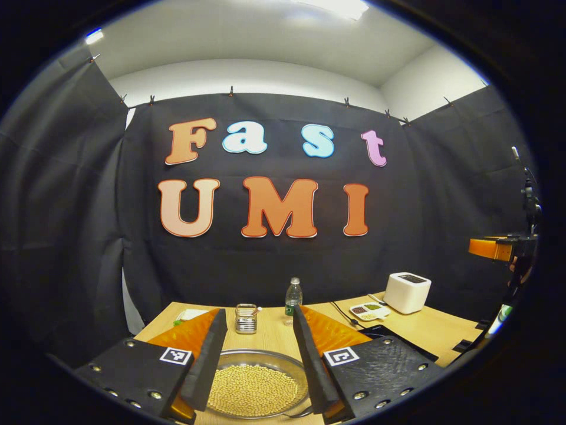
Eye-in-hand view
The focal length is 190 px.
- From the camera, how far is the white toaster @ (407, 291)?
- 59.2 cm
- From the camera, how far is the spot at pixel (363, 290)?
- 95.3 cm
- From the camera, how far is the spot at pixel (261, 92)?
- 98.3 cm
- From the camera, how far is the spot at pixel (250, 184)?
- 87.9 cm
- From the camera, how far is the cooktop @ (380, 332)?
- 43.9 cm
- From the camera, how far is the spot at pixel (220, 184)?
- 86.5 cm
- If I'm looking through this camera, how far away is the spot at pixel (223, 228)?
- 85.0 cm
